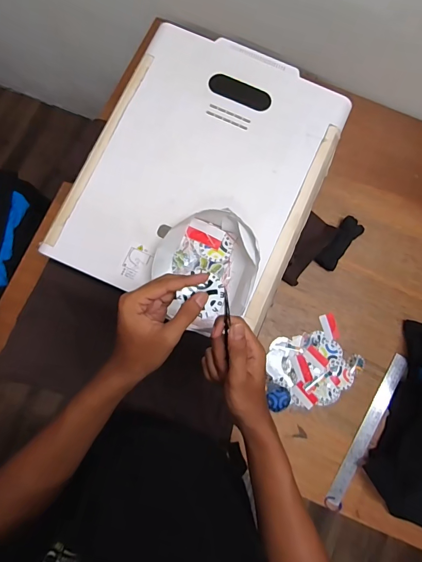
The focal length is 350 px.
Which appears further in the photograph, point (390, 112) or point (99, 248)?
point (390, 112)

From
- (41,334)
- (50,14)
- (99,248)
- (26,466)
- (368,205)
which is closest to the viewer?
(26,466)

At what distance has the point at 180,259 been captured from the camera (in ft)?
1.936

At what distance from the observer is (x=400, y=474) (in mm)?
695

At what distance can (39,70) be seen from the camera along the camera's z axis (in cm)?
162.0

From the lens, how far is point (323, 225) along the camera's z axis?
2.627ft

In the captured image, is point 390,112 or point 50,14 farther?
point 50,14

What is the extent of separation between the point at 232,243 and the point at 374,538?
1.531m

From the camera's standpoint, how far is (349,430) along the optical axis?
0.734 meters

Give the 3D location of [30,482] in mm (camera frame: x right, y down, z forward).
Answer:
(-189, 210, 375)

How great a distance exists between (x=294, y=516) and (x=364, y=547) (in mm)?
1411

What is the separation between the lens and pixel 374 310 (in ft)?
2.491

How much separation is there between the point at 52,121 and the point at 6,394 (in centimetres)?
127.3

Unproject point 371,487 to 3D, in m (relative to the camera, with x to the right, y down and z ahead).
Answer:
(0.322, 0.412, 0.716)

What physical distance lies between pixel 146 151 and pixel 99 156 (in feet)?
0.279

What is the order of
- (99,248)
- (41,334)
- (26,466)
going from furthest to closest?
(41,334)
(99,248)
(26,466)

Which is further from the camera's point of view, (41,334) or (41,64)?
(41,64)

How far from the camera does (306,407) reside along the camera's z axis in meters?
0.735

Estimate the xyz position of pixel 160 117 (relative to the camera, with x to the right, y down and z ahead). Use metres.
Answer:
(-0.093, -0.303, 0.637)

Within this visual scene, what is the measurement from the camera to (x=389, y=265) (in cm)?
78.2

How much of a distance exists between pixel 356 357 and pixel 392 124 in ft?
1.764

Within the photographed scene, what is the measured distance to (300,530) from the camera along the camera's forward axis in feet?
1.335

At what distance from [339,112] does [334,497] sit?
755mm
